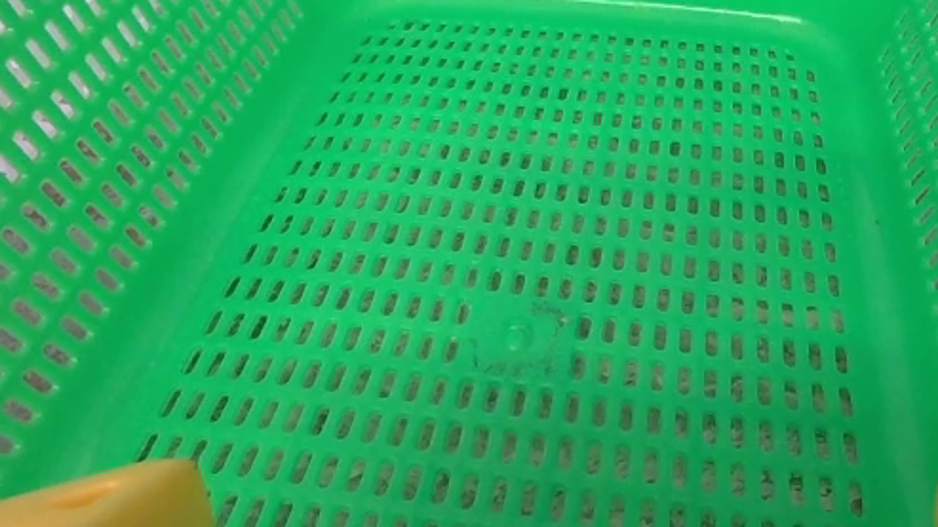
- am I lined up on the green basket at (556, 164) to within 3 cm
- yes
